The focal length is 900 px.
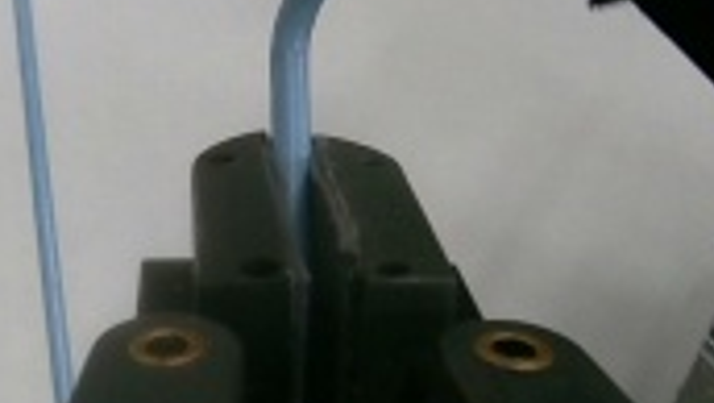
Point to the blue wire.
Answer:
[284,31]

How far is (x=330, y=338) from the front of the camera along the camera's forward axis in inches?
3.51

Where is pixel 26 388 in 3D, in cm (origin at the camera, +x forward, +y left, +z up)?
(26.6, 10.3, -5.8)

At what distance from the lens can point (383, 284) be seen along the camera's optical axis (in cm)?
8.3

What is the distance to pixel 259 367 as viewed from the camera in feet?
0.28

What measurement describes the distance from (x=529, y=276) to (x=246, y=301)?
33.7 centimetres

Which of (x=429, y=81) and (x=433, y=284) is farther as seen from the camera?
(x=429, y=81)

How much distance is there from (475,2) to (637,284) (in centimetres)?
16.3

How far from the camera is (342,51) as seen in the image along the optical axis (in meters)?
0.42

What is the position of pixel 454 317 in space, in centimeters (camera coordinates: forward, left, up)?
(8.5, -0.9, -1.1)

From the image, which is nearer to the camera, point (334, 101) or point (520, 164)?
point (334, 101)

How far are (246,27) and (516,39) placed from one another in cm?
16.0

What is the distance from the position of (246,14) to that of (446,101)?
0.10 m

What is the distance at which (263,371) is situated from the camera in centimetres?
8.7

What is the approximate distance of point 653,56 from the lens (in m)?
0.55

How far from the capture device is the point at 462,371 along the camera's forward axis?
0.248ft

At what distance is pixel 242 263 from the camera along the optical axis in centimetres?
8.8
